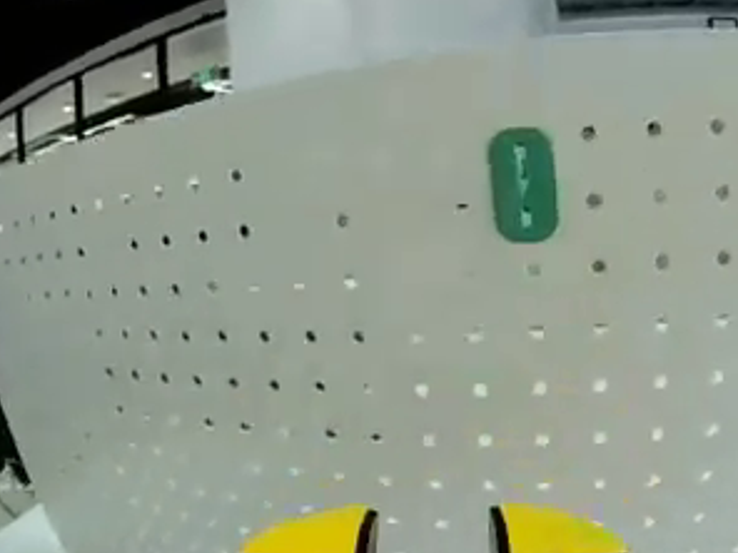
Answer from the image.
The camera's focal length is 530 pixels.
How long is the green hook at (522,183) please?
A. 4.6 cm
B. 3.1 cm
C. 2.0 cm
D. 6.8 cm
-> A
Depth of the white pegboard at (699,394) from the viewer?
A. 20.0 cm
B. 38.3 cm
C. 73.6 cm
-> A
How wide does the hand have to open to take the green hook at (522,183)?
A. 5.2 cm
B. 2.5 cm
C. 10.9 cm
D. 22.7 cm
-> B
